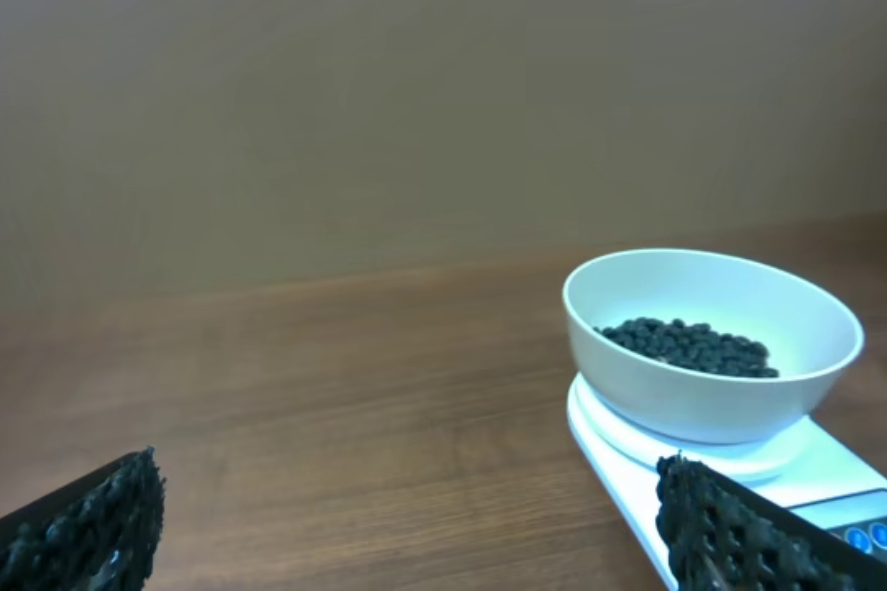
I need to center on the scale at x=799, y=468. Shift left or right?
right
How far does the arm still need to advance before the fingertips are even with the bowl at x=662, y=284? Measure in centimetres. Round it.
30 cm
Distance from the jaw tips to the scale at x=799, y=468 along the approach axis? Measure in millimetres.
166 mm
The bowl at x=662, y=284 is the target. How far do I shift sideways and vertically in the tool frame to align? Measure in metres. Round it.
right: 0.19 m, then down: 0.10 m
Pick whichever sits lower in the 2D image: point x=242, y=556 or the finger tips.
point x=242, y=556
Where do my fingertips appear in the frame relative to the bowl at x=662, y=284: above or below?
below
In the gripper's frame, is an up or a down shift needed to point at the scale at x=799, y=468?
down
